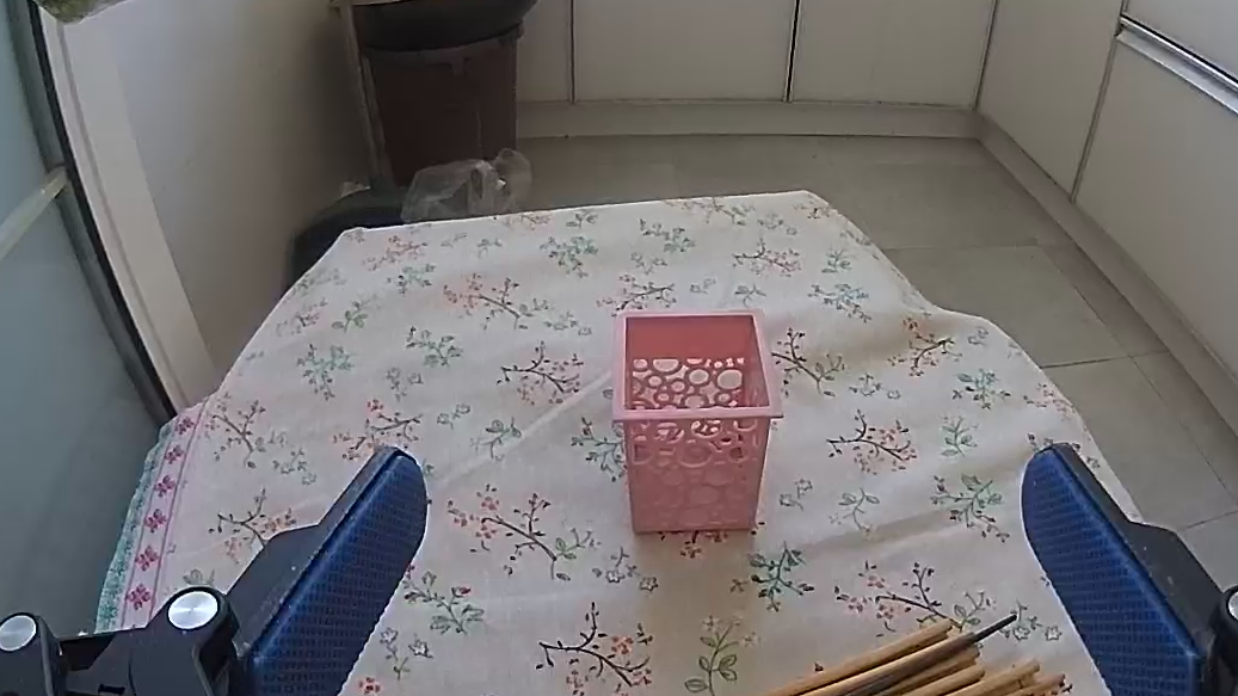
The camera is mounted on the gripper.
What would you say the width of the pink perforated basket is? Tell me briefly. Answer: About 71 mm.
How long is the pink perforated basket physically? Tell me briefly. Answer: Maybe 118 mm.
